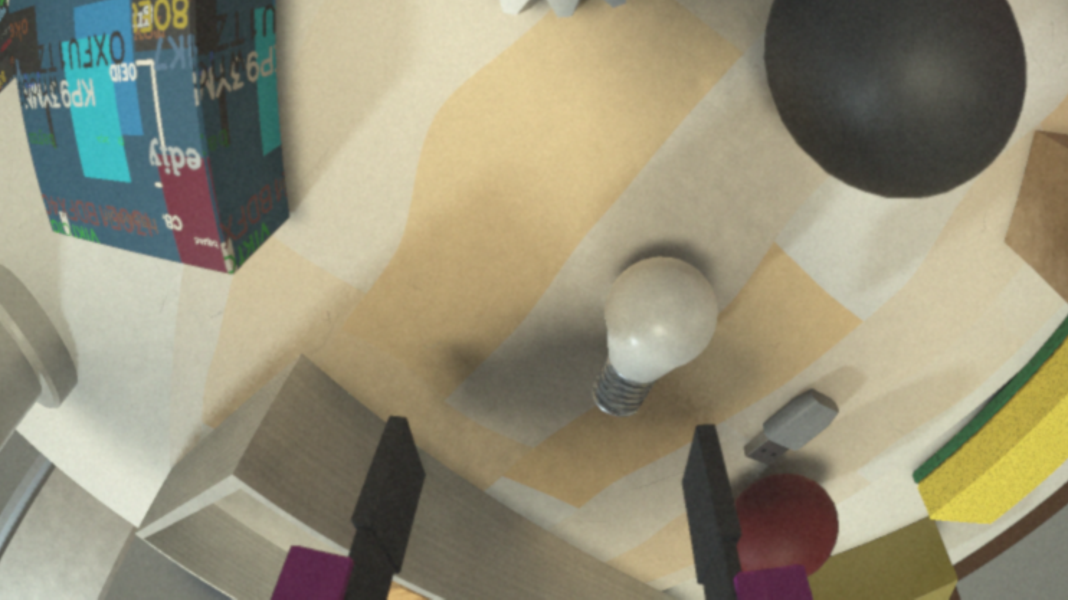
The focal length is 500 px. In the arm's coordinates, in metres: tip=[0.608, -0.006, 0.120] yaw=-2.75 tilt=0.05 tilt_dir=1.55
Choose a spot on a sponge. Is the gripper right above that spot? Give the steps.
Sponge: at (1028, 425)
Spot straight below the gripper: (558, 366)
Offset right in the image ≈ 0.178 m
Offset up in the image ≈ -0.020 m
Image right, in the arm's axes = (cos(yaw), sin(yaw)) = (cos(-2.75), sin(-2.75)) = (-0.924, -0.382)
Image up, in the arm's axes = (-sin(yaw), cos(yaw)) = (0.382, -0.924)
Move = offset right × image right + offset up × image up = 0.178 × (-0.924, -0.382) + (-0.020) × (0.382, -0.924) = (-0.172, -0.050) m
Goal = tip + move = (0.608, -0.006) + (-0.172, -0.050) = (0.436, -0.056) m
Length of the move = √((-0.172)² + (-0.050)²) = 0.179 m
Lined up (within 0.02 m)? 0.179 ≥ 0.02, so no
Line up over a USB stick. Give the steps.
USB stick: at (792, 426)
Spot straight below the gripper: (558, 366)
Offset right in the image ≈ 0.073 m
Offset up in the image ≈ -0.018 m
Image right, in the arm's axes = (cos(yaw), sin(yaw)) = (cos(-2.75), sin(-2.75)) = (-0.924, -0.382)
Image up, in the arm's axes = (-sin(yaw), cos(yaw)) = (0.382, -0.924)
Move = offset right × image right + offset up × image up = 0.073 × (-0.924, -0.382) + (-0.018) × (0.382, -0.924) = (-0.074, -0.011) m
Goal = tip + move = (0.608, -0.006) + (-0.074, -0.011) = (0.534, -0.017) m
Length of the move = √((-0.074)² + (-0.011)²) = 0.075 m
Lined up already (within 0.02 m)? 0.075 ≥ 0.02, so no
